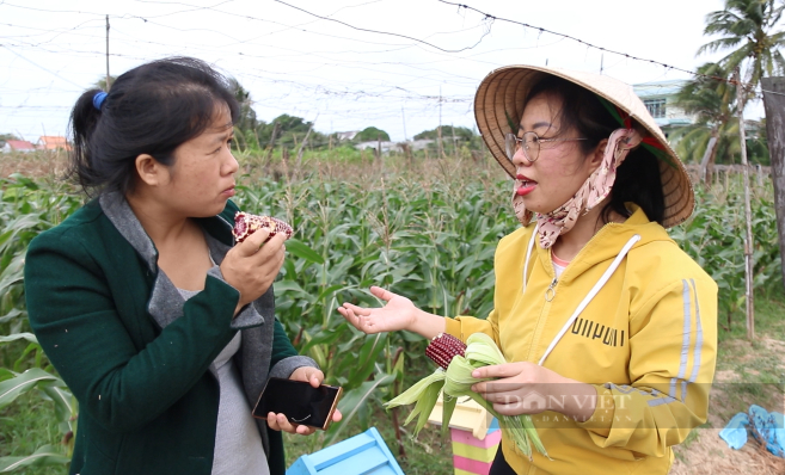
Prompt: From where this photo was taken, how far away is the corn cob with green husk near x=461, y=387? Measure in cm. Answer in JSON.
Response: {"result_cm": 103.1}

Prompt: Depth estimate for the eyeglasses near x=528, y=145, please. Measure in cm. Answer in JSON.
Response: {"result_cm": 106.4}

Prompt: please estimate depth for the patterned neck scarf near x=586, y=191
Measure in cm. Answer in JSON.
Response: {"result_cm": 102.9}

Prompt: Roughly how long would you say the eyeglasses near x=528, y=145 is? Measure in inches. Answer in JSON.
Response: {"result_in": 5.5}

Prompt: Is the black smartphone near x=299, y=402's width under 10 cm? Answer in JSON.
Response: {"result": true}

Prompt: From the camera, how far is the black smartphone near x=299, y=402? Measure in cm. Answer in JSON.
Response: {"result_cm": 107.9}

